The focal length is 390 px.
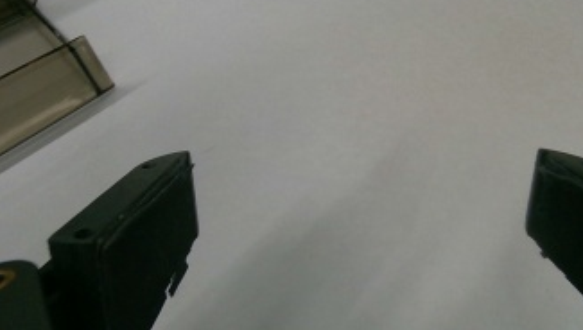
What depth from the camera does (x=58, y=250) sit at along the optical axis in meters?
0.065

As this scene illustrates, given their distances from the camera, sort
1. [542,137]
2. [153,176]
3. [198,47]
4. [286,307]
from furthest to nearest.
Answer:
[198,47]
[542,137]
[286,307]
[153,176]

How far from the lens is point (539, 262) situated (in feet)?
0.451

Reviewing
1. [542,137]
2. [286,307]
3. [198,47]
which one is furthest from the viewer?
[198,47]

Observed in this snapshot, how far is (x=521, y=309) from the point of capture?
5.13 inches

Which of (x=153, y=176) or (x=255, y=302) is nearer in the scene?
(x=153, y=176)

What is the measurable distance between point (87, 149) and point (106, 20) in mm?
76

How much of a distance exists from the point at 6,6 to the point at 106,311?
7.98 inches

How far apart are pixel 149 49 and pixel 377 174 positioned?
123 millimetres

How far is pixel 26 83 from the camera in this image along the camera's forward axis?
147mm

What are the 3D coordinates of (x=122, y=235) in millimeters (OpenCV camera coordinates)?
(-28, 12, 69)

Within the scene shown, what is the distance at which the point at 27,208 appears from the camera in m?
0.152

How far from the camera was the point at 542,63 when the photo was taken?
0.183 meters

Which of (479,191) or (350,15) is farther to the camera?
(350,15)

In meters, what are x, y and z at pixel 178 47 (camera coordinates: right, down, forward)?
(-0.054, -0.057, 0.190)

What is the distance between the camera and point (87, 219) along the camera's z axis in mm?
70

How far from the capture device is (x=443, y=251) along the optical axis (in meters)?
0.140

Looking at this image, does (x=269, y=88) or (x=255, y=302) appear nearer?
(x=255, y=302)

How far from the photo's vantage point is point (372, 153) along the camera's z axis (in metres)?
0.160

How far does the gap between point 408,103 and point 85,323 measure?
14.7 centimetres

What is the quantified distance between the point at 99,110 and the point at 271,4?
0.327ft

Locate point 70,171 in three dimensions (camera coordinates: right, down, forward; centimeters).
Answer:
(-8.6, 0.2, 15.9)

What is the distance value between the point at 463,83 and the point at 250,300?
0.134m
